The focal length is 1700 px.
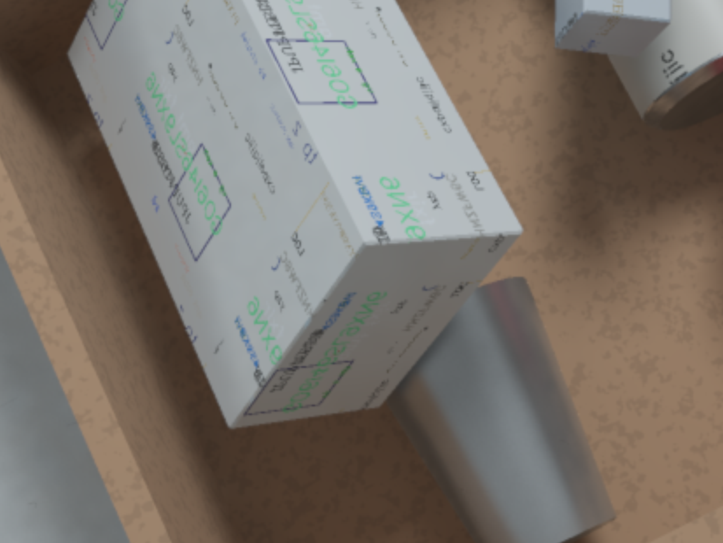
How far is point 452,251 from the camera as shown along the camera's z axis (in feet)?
1.691

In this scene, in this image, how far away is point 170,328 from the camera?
66.1cm

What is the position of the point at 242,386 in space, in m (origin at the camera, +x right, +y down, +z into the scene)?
(-0.038, 0.037, 0.547)

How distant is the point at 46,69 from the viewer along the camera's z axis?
68.9 centimetres

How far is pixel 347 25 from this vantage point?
54.9 cm

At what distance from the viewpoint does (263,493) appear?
64.4cm

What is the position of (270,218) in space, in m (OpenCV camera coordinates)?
(-0.028, -0.017, 0.528)

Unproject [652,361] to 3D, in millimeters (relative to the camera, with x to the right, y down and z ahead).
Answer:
(108, 34, 632)

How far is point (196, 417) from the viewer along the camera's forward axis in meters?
0.653

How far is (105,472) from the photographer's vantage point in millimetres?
534

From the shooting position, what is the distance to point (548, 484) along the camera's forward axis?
57.2 cm

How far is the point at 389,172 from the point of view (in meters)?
0.513
